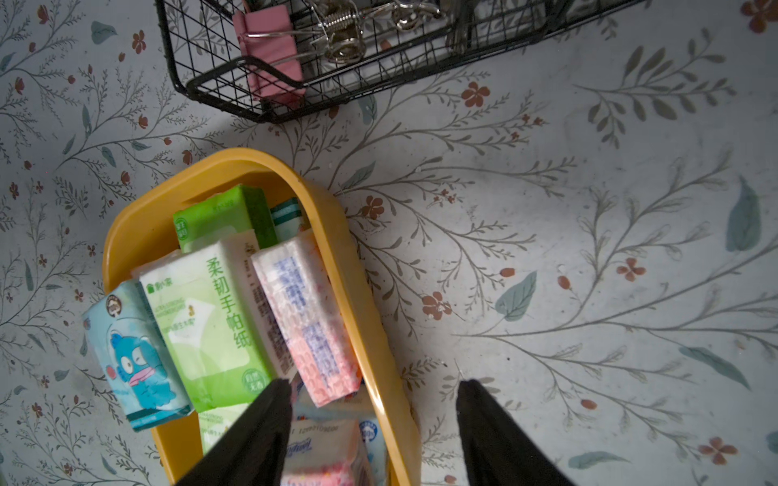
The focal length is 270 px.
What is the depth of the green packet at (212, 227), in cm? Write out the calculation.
Physical size ≈ 5.7 cm
Endpoints: (177, 237), (269, 211)
Size in the image = √((269 − 177)² + (237 − 211)²) = 96 px
Distance = focal length × physical size / size in the image = 270 × 5.7 / 96 = 16.0 cm
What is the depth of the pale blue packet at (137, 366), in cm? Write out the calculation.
Physical size ≈ 7.2 cm
Endpoints: (107, 294), (161, 423)
Size in the image = √((161 − 107)² + (423 − 294)²) = 140 px
Distance = focal length × physical size / size in the image = 270 × 7.2 / 140 = 13.9 cm
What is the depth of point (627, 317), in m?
0.159
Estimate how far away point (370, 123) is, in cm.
19.0
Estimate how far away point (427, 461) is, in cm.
20.5
